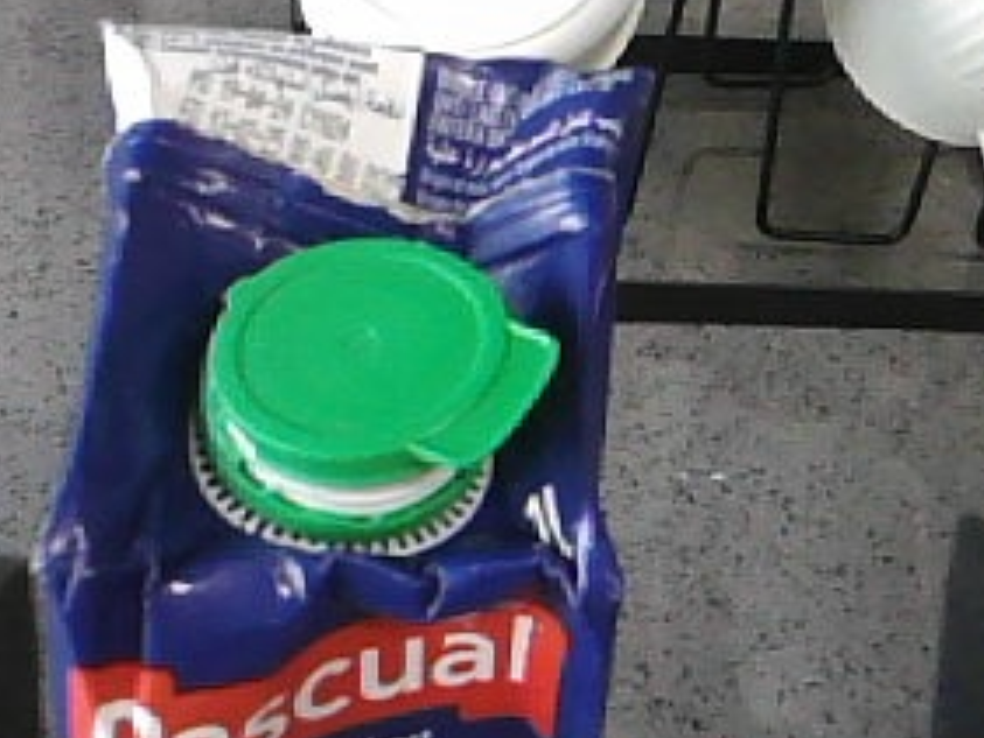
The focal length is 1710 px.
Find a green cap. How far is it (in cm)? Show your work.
Location: (372, 372)
Endpoints: (256, 511), (452, 256)
Span in pixels = √((452 − 256)² + (511 − 256)²) = 322 px
Actual span ≈ 3.2 cm
Depth = focal length × actual span / span in pixels = 1710 × 3.2 / 322 = 17.0 cm
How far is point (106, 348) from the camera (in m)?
0.171
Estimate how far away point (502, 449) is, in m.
0.174
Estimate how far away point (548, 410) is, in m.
0.174
